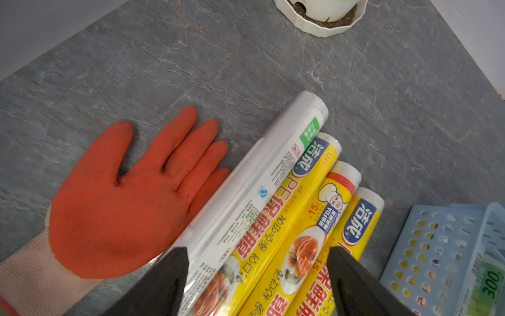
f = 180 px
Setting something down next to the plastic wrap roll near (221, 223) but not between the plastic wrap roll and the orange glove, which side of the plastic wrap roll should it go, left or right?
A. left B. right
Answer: B
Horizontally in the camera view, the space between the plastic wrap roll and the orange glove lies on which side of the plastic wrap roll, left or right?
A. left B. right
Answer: A
